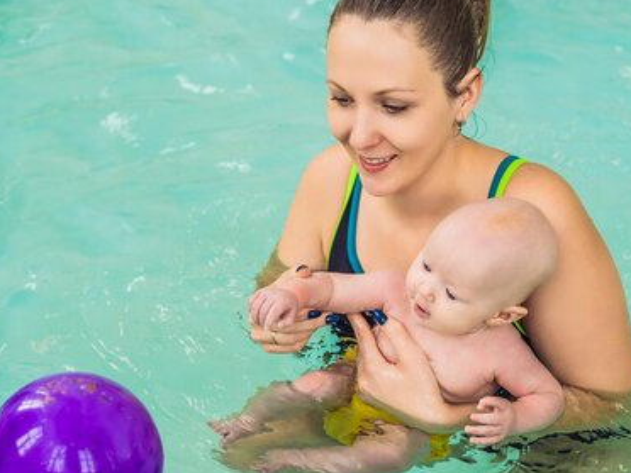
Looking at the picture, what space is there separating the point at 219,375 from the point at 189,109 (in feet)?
7.16

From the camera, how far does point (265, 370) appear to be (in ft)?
12.5

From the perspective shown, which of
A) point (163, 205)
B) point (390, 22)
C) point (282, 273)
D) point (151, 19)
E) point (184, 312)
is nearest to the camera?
point (390, 22)

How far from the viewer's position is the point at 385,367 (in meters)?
2.92

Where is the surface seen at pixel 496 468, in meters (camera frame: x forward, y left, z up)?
(3.15, -0.50, -0.65)

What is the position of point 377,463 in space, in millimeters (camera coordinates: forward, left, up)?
(2906, -158, -580)

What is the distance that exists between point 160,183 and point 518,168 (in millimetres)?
2377

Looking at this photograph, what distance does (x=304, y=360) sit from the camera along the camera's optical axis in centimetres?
362

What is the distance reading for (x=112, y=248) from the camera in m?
4.57

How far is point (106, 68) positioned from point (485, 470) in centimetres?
352

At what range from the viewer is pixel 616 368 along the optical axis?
290 cm

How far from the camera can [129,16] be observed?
6.50m

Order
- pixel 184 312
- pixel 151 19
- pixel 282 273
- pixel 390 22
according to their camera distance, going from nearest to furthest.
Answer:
pixel 390 22 < pixel 282 273 < pixel 184 312 < pixel 151 19

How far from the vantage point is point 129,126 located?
543cm

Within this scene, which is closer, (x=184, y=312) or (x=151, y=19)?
(x=184, y=312)

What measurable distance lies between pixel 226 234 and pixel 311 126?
1.15m

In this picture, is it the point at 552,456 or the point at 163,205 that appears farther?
the point at 163,205

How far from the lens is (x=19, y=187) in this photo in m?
4.90

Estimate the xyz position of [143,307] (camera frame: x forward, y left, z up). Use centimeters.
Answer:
(412, 62, -26)

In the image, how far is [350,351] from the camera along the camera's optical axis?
10.8 ft

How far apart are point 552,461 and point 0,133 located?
3245 millimetres

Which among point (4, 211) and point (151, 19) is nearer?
point (4, 211)

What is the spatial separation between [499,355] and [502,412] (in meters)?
0.28
